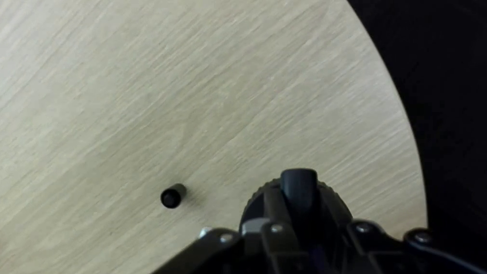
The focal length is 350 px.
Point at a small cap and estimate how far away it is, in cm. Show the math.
Position in the image: (172, 196)
Endpoints: (165, 207), (179, 184)
Apparent size = sqrt((179 - 165)**2 + (207 - 184)**2) = 27 px
Actual size ~ 2.5 cm
Distance from the camera = focal length * actual size / apparent size = 350 * 2.5 / 27 = 32.4 cm
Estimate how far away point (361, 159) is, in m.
0.30
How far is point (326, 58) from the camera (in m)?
0.29
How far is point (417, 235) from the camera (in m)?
0.12
